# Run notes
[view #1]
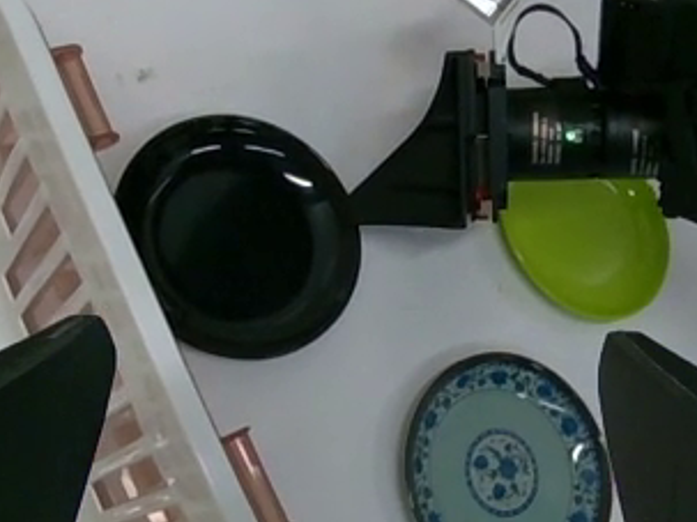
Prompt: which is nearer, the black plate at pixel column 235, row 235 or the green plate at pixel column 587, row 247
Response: The black plate

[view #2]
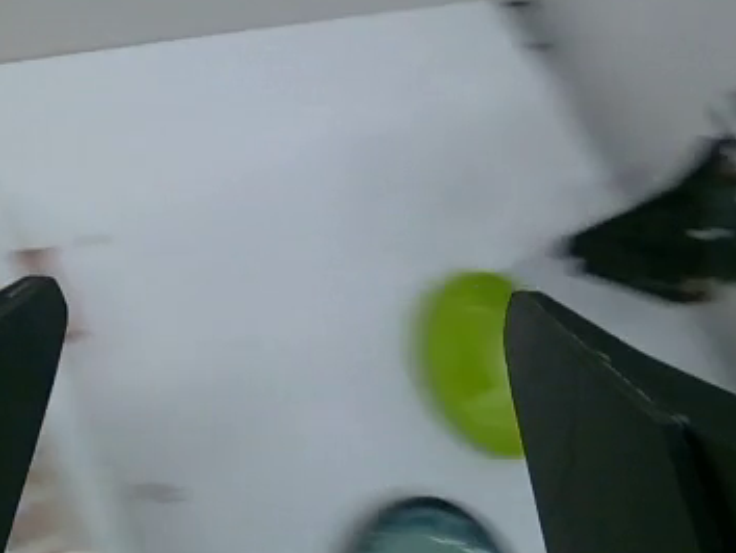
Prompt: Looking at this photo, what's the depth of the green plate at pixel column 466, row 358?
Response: 25.6 inches

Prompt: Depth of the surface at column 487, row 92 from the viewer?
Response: 31.5 inches

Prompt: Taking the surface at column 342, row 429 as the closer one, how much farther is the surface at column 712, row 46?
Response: 8.6 inches

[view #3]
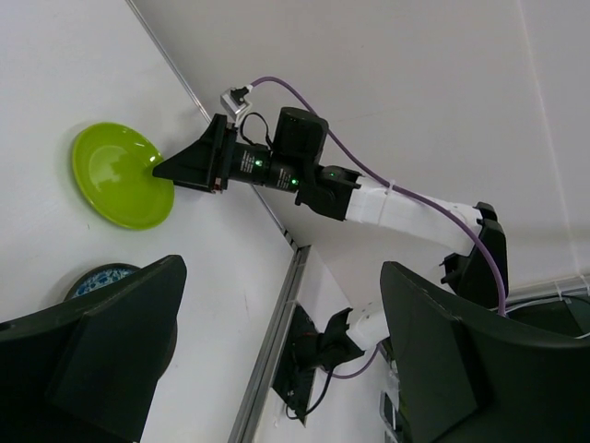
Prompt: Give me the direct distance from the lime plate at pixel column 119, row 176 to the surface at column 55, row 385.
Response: 18.1 inches

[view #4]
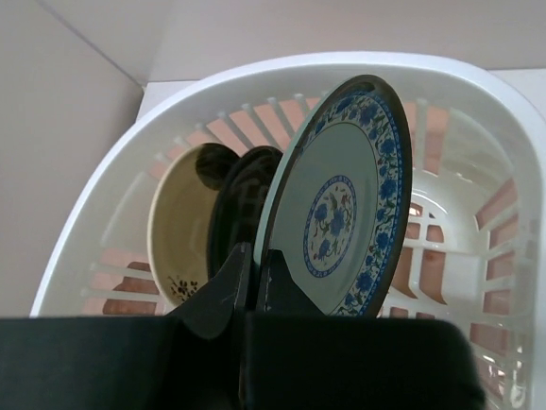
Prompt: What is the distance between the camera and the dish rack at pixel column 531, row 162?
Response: 7.4 inches

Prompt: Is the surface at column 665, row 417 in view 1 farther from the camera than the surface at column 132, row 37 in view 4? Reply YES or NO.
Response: NO

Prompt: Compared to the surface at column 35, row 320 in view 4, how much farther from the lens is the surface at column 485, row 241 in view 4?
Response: 9.3 inches

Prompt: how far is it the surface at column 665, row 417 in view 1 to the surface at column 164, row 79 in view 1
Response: 19.4 inches

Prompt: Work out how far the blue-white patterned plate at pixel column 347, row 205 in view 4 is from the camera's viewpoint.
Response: 7.7 inches

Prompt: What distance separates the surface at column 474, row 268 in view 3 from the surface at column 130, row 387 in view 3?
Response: 18.4 inches

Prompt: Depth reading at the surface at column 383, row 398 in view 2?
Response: 23.8 inches

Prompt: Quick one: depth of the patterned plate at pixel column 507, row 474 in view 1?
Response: 22.3 inches

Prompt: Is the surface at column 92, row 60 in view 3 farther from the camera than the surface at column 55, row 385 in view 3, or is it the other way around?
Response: The surface at column 92, row 60 in view 3

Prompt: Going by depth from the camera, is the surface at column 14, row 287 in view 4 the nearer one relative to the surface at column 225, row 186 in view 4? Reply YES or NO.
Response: NO

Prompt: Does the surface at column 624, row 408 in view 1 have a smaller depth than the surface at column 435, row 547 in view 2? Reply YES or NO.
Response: YES

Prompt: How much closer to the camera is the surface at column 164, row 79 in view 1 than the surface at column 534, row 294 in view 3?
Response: 10.8 inches

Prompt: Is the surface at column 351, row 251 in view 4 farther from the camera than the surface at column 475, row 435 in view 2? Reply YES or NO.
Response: NO

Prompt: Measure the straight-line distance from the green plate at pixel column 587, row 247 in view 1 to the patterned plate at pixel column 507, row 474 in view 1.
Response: 7.2 inches

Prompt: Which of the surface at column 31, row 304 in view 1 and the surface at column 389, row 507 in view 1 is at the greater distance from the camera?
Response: The surface at column 389, row 507 in view 1

